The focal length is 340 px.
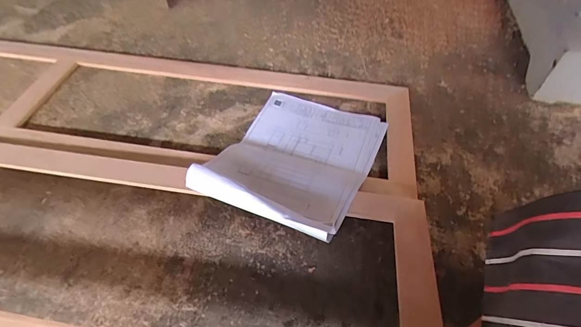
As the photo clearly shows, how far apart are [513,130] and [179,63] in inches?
37.36

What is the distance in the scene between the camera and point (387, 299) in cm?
60.7

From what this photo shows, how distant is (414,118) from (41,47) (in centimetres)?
114.7

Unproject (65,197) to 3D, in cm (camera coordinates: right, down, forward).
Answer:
(-48.6, 7.3, 73.6)

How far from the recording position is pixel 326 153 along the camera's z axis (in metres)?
0.816

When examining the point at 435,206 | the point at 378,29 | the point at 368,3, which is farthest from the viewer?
the point at 368,3

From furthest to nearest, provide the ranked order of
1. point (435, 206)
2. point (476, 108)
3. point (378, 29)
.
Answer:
point (378, 29), point (476, 108), point (435, 206)

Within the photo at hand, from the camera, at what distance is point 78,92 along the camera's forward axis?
93.5cm

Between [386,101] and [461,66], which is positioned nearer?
[386,101]

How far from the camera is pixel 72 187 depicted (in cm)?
75.1

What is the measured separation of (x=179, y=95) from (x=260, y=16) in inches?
19.40

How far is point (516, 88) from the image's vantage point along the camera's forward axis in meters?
1.027

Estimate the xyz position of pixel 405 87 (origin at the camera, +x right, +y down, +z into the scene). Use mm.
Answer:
(329, -217, 977)

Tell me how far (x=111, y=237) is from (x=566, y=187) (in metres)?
1.000

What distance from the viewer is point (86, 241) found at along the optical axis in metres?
0.673

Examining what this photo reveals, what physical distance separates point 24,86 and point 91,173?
471 mm

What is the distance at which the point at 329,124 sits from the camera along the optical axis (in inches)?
34.69

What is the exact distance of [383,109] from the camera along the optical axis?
93.8cm

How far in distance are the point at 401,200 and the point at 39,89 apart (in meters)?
0.988

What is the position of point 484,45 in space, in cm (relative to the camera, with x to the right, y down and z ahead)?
(66.0, -40.2, 115.9)

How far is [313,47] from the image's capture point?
111.0 centimetres

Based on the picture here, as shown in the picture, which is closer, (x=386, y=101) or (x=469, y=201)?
(x=469, y=201)

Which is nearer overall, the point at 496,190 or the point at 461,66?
the point at 496,190
